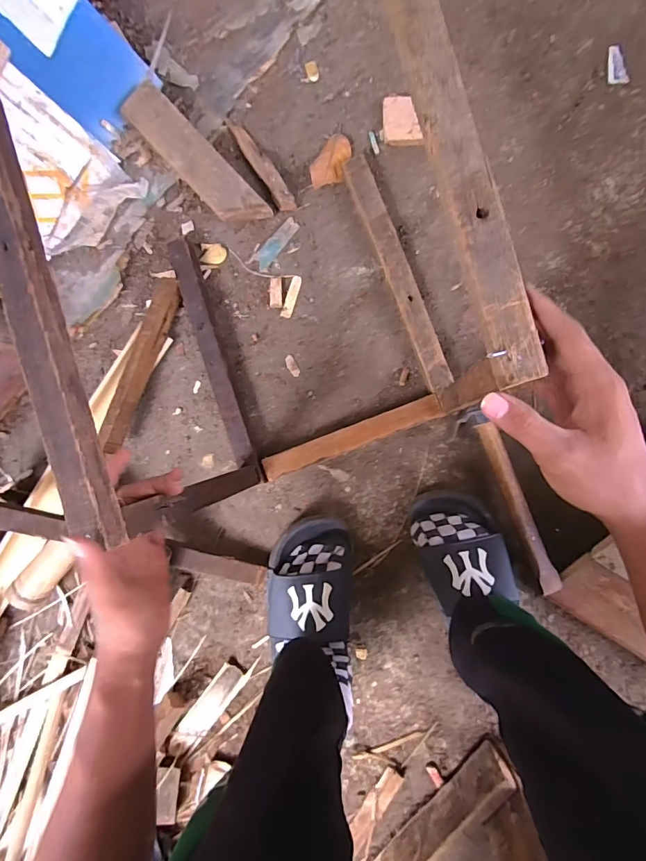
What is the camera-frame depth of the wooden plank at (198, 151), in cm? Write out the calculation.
Edge pixels: (132, 92), (253, 220)
Real size across the line of sight ≈ 24.0 cm
Size in pixels = √((253 − 132)² + (220 − 92)²) = 176 px
Focal length ≈ 420 px
Depth = focal length × real size / size in pixels = 420 × 24.0 / 176 = 57.3 cm
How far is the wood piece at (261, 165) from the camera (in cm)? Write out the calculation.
Edge pixels: (230, 118), (291, 211)
Real size across the line of sight ≈ 15.4 cm
Size in pixels = √((291 − 230)² + (211 − 118)²) = 111 px
Depth = focal length × real size / size in pixels = 420 × 15.4 / 111 = 58.3 cm
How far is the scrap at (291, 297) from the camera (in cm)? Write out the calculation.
Edge pixels: (298, 275), (285, 318)
Real size across the line of sight ≈ 6.3 cm
Size in pixels = √((298 − 285)² + (318 − 275)²) = 45 px
Depth = focal length × real size / size in pixels = 420 × 6.3 / 45 = 58.8 cm
